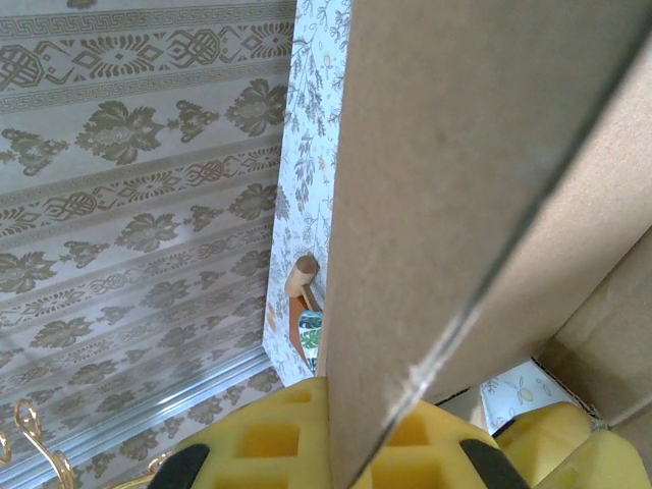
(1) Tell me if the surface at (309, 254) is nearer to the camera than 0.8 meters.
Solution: Yes
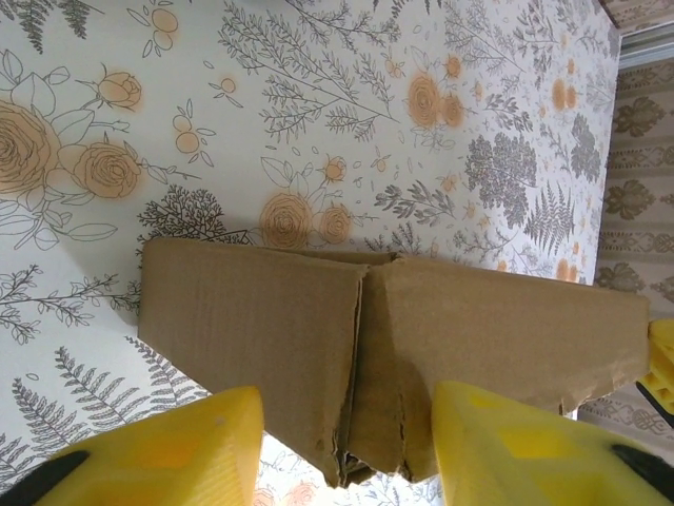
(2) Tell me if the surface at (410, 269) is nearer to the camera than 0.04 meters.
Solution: No
